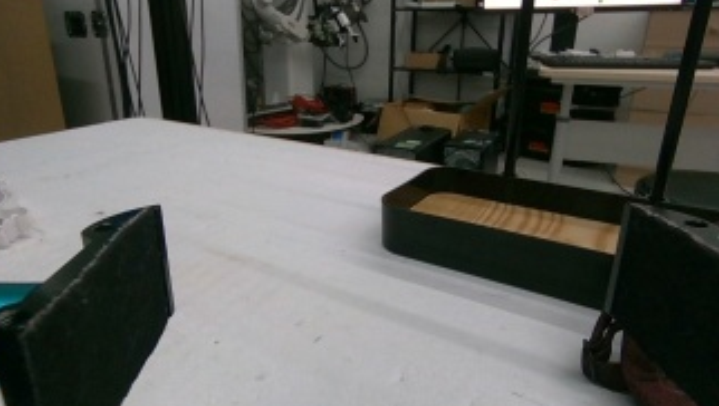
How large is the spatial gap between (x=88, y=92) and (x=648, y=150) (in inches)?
90.40

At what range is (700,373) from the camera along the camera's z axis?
0.07 meters

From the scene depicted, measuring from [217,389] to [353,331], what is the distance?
6.6 centimetres

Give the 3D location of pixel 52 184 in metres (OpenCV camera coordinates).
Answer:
(-0.269, -0.017, 0.410)

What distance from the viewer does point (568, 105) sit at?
1.70 m

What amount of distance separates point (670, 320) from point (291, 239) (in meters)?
0.25

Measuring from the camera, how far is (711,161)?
5.442ft

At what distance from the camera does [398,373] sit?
0.644ft

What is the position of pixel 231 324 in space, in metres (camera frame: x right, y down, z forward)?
(-0.060, 0.057, 0.225)

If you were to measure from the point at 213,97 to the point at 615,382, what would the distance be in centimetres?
247.1

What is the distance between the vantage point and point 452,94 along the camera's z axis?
3.15 metres

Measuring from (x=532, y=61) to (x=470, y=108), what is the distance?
1.05 metres

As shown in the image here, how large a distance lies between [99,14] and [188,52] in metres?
0.87

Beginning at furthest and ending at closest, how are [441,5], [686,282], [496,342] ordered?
[441,5] → [496,342] → [686,282]

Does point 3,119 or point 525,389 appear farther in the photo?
point 3,119

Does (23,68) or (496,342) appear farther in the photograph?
(23,68)

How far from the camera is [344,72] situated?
3.61 m

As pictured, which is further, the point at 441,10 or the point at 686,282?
the point at 441,10

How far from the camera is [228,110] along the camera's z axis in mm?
2534

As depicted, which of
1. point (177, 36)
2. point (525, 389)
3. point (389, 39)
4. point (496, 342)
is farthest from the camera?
point (389, 39)

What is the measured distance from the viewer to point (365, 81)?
354.8 centimetres

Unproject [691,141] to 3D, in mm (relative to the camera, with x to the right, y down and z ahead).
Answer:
(1099, -204, 1655)

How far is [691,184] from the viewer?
1.12 metres
